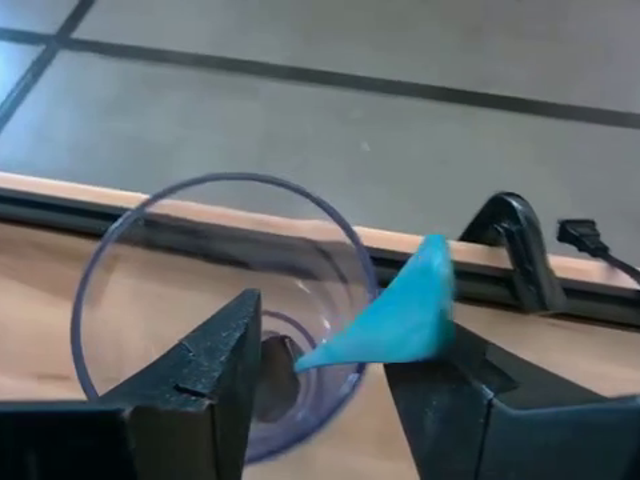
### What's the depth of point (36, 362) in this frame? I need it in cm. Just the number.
25.4

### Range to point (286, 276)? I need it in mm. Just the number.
284

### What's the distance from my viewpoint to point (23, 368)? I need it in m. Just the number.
0.252

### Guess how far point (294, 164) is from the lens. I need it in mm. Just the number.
1375

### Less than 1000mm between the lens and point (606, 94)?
no

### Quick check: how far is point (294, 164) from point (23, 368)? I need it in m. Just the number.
1.171

